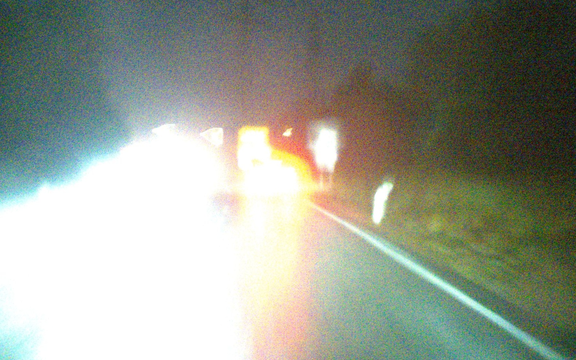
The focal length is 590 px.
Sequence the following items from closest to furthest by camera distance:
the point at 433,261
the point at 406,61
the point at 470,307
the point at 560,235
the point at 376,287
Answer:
the point at 470,307 < the point at 376,287 < the point at 433,261 < the point at 560,235 < the point at 406,61

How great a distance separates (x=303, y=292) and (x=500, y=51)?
13.6 meters

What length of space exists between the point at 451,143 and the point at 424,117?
8.88 ft

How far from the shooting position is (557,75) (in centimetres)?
1733

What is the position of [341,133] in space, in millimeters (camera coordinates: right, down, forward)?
(3282, -2698, 35956)

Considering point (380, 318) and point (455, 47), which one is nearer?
point (380, 318)

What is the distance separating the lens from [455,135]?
24487 mm

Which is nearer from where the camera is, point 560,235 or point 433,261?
point 433,261

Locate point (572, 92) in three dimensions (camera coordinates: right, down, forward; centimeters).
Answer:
(831, -243, 1703)

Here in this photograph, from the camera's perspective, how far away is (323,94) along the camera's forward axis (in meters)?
35.7

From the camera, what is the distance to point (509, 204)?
55.1 ft

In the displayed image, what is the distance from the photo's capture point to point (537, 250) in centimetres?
1205

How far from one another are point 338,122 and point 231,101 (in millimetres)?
45791

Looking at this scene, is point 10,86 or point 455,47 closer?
point 455,47

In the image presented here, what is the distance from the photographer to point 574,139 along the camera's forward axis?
1628 centimetres

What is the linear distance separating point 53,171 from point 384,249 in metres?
20.7

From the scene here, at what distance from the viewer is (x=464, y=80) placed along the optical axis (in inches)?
783

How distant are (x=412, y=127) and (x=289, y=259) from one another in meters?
23.3

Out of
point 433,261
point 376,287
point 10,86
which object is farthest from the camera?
point 10,86

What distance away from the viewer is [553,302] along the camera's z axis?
22.4 feet

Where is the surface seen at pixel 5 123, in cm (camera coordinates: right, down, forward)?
(-1152, -221, 2418)

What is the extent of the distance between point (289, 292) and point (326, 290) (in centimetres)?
51

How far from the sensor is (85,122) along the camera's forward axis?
4020 cm
